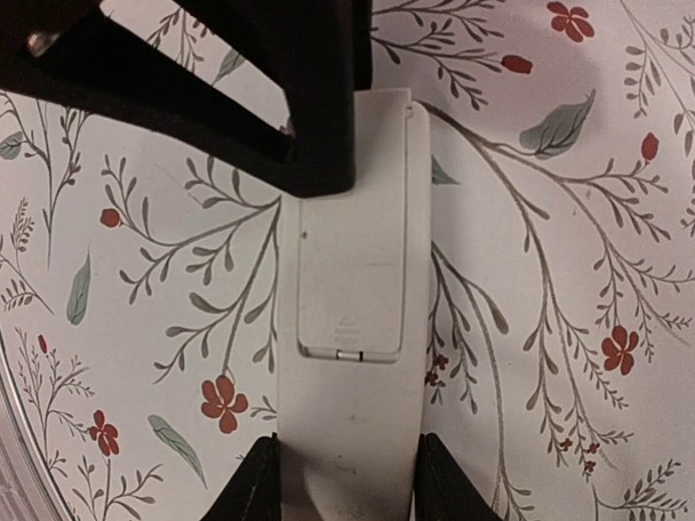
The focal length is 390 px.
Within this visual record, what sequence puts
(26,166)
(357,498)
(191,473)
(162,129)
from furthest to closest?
(26,166) → (191,473) → (357,498) → (162,129)

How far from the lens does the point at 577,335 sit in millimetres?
96

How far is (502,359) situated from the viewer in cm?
10.0

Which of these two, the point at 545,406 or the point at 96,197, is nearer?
the point at 545,406

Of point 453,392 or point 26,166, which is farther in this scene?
point 26,166

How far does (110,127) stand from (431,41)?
0.121 metres

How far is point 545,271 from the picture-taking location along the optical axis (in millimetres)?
98

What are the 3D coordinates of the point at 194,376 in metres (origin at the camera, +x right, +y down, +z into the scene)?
(-0.049, 0.038, 0.117)

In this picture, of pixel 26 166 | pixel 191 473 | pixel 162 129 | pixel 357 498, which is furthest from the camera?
pixel 26 166

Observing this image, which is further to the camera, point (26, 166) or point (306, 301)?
point (26, 166)

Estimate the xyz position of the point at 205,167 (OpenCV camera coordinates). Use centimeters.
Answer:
(-4.6, -3.0, 11.8)

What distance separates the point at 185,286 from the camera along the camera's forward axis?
118mm

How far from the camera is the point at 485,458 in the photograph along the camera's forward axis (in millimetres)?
100

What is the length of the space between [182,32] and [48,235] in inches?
3.95

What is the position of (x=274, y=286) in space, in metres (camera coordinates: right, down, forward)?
(-0.021, 0.007, 0.112)

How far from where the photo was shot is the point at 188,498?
117mm

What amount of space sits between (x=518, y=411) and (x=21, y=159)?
0.753ft

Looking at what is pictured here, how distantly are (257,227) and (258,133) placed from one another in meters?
0.046

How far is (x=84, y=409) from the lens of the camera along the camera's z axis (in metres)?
0.127

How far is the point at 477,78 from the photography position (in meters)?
0.103

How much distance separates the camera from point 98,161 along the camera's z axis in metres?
0.127

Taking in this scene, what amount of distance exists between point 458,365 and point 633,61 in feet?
0.373

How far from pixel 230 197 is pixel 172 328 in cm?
4.7
